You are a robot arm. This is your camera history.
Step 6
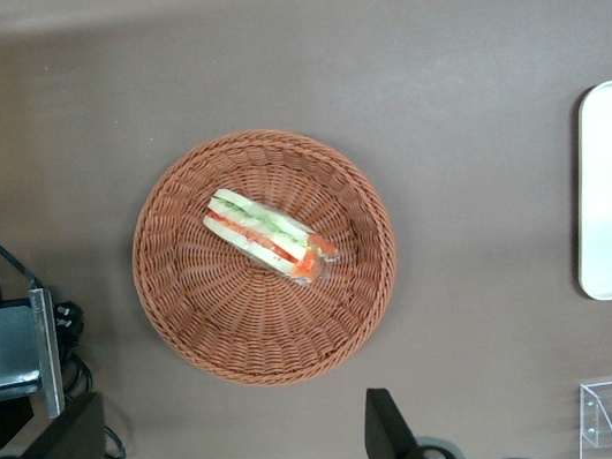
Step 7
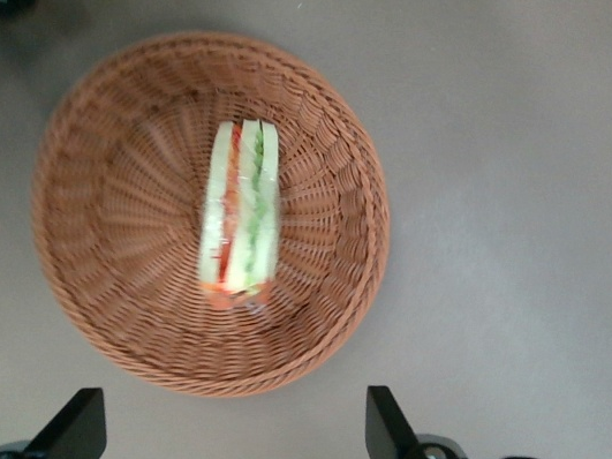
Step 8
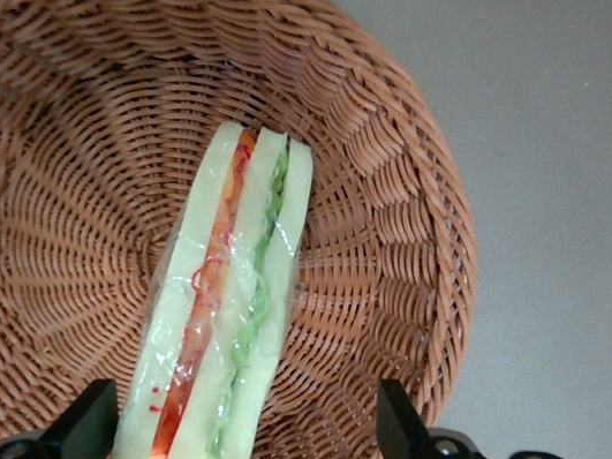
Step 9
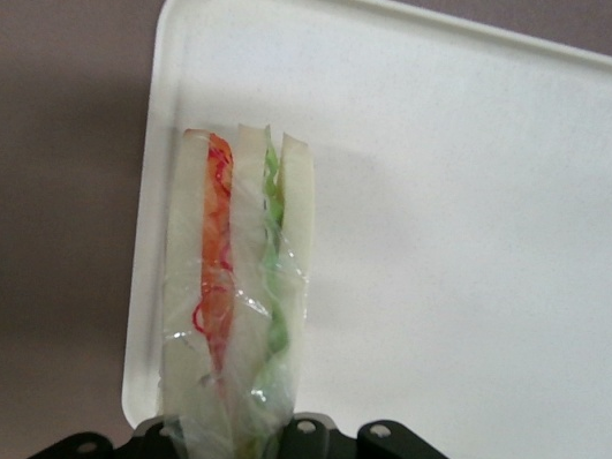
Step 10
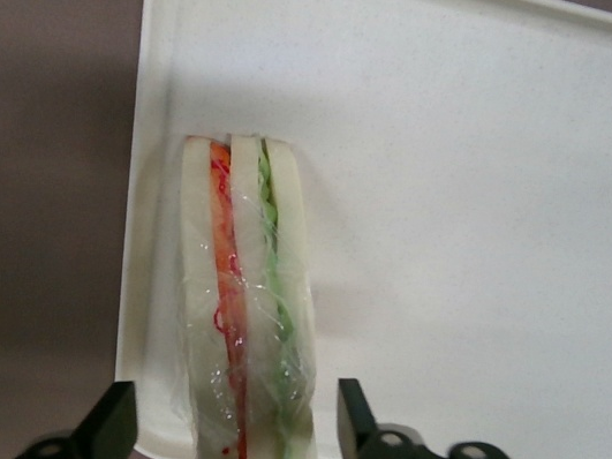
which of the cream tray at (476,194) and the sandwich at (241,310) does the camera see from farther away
cream tray

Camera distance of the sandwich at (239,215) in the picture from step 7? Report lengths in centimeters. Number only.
30.1

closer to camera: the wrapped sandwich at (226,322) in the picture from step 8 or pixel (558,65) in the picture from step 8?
wrapped sandwich at (226,322) in the picture from step 8

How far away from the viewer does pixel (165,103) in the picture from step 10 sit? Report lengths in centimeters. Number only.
20.1

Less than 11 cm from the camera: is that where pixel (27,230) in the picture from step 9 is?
No.

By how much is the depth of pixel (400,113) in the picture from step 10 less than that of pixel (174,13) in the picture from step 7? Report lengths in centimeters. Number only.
17.2

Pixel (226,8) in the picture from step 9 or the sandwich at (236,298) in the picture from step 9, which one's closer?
sandwich at (236,298) in the picture from step 9

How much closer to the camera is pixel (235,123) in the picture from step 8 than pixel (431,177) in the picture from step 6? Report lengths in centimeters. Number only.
33.4

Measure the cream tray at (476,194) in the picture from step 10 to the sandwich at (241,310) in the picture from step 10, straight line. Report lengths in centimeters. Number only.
13.1

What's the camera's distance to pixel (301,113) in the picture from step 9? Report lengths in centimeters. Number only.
22.9

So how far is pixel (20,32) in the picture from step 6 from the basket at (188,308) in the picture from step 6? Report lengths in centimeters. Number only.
36.3

